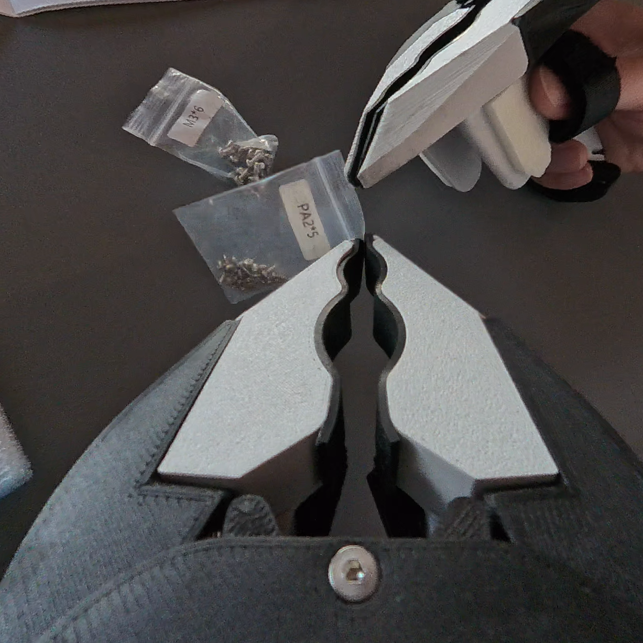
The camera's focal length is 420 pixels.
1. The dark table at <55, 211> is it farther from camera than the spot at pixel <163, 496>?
Yes.
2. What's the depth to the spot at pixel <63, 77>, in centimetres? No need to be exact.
It's 18 cm away.
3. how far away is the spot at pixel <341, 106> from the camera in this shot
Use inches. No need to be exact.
About 8 in from the camera.
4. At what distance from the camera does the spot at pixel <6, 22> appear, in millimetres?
182 mm from the camera.
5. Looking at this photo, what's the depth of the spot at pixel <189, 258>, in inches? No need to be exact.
Roughly 7 in.
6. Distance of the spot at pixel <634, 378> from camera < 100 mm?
No.
